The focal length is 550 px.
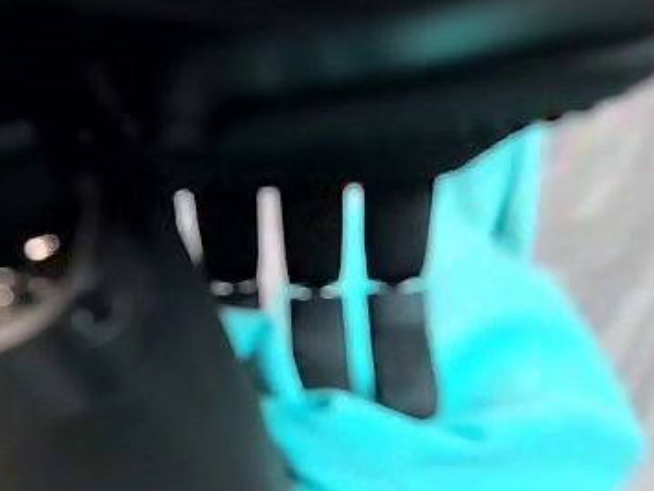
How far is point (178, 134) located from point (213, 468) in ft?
0.187

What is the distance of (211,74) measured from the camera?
0.060 meters

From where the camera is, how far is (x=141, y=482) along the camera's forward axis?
0.277ft

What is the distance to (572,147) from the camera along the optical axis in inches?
32.90

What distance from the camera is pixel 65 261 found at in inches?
2.87

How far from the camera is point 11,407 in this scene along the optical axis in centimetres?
7.2

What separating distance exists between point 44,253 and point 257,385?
0.301 feet

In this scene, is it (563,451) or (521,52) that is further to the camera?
(563,451)

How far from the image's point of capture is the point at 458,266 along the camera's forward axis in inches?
8.57

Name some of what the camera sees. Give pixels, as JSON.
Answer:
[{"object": "teal garment", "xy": [453, 462]}]

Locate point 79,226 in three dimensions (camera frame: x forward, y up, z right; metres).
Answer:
(0.072, 0.002, -0.033)

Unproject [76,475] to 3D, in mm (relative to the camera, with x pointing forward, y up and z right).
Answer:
(80, -35, -38)

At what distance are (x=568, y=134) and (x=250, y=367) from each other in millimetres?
828

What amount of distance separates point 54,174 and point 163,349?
1.09 inches

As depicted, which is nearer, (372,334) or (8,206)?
(8,206)

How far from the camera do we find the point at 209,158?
0.069 meters

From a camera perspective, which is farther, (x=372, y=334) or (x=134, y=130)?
(x=372, y=334)

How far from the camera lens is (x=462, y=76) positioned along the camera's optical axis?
0.201 ft
